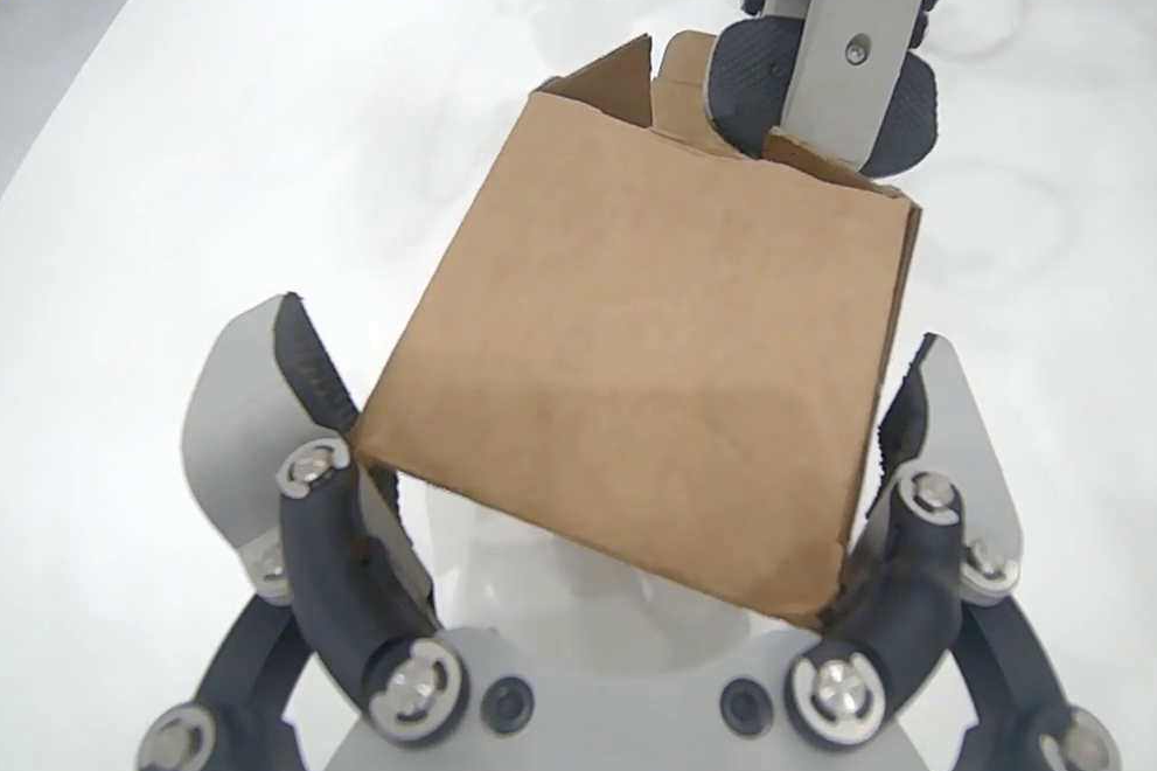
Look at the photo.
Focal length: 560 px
[request] Camera distance of the brown cardboard carton at (645, 347) in mm?
[reply] Its depth is about 90 mm.
[request] Width of the brown cardboard carton at (645, 347) please. Answer in mm.
[reply] 77 mm or so.
